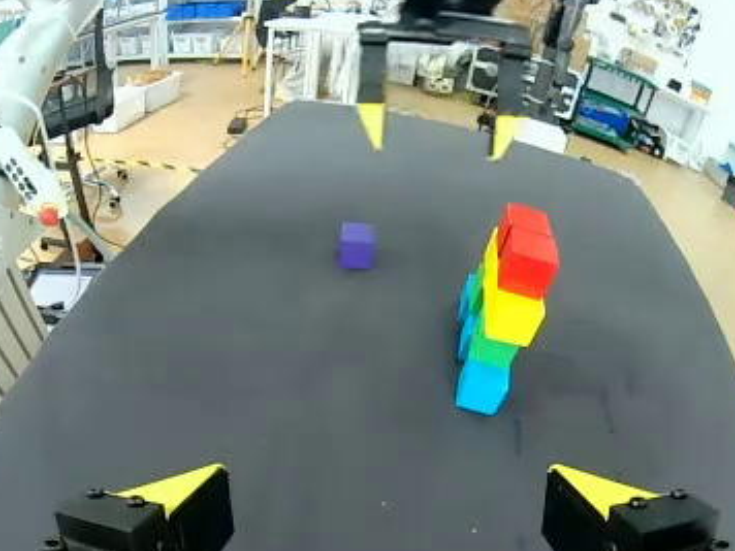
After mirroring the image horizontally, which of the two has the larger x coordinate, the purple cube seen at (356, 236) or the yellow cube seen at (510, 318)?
The purple cube.
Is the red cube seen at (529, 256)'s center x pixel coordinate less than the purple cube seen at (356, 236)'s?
No.
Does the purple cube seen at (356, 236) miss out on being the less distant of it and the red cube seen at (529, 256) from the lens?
Yes.
